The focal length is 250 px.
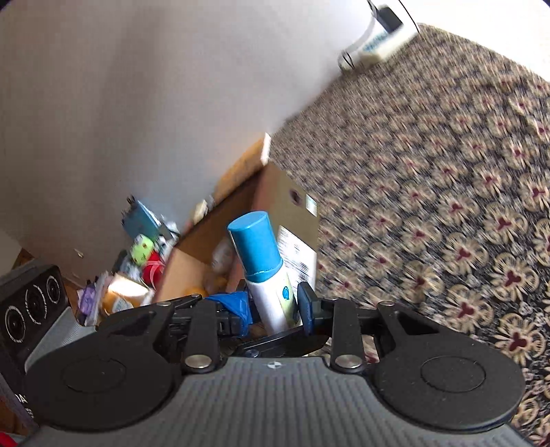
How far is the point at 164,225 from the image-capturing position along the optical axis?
36.14 inches

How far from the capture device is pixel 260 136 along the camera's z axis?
0.755 meters

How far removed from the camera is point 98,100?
652 mm

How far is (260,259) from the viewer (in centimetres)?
10.6

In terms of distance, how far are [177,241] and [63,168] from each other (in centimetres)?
93.8

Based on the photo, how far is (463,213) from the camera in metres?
0.188

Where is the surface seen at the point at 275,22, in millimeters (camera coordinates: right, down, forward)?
(-2, -503, 494)

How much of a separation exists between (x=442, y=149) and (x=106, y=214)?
1338 millimetres

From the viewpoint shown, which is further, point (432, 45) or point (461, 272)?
point (432, 45)

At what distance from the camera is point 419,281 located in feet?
0.647

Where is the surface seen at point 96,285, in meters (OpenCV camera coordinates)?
(-1.048, 0.353, 1.203)

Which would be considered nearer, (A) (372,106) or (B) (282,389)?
(B) (282,389)

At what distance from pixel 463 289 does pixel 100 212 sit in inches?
54.68

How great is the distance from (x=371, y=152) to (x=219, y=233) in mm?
282

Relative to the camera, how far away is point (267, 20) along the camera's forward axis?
49.0 centimetres

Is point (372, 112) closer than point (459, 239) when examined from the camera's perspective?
No

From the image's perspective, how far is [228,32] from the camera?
51.8 cm

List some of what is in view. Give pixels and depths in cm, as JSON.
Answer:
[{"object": "open brown cardboard box", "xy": [275, 192], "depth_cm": 27.2}]
